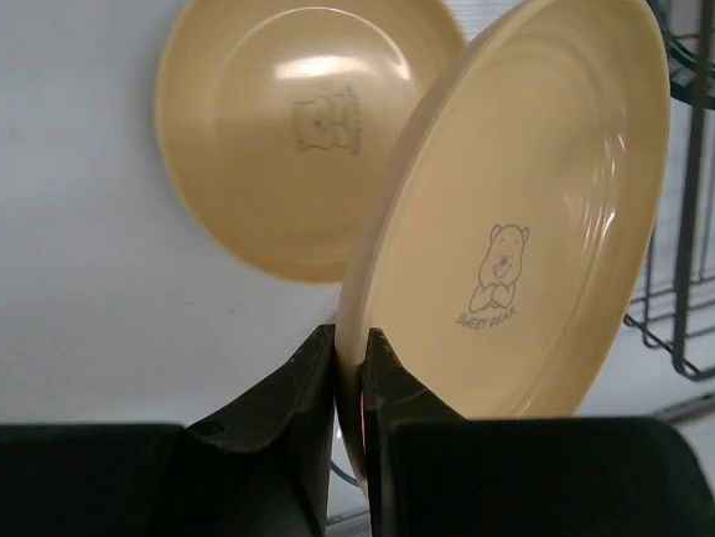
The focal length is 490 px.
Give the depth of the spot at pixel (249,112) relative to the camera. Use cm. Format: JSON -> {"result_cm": 29.3}
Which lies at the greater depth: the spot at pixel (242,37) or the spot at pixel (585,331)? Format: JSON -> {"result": "spot at pixel (242,37)"}
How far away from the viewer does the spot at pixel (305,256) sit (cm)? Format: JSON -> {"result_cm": 31.9}
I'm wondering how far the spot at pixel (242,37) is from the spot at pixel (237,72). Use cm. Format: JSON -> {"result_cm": 1.9}
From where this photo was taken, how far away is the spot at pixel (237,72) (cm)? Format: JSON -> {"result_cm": 28.4}
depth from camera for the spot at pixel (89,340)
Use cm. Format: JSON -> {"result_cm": 31.8}
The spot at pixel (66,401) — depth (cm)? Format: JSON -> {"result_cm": 32.6}
